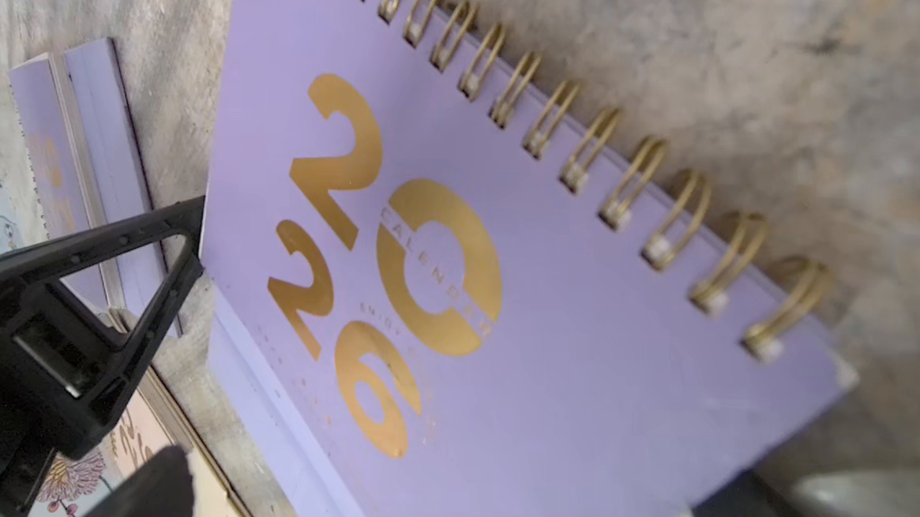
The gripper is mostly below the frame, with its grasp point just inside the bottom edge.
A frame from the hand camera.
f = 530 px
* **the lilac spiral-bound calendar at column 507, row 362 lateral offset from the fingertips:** 0.4 inches right
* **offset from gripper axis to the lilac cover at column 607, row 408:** 1.0 inches right, then 0.6 inches up
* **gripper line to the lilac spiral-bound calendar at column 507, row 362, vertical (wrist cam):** 0.5 inches up
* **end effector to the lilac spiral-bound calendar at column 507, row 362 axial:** 0.6 inches
